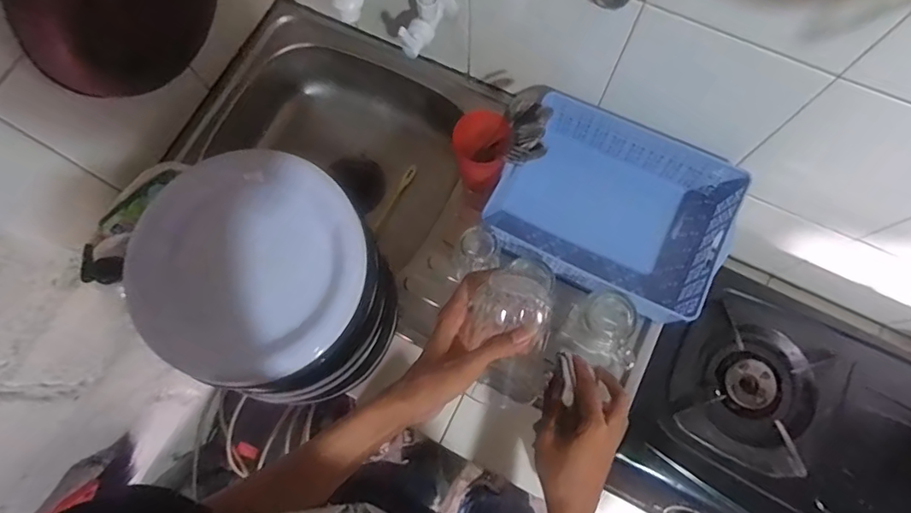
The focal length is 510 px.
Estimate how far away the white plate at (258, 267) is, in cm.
48.4
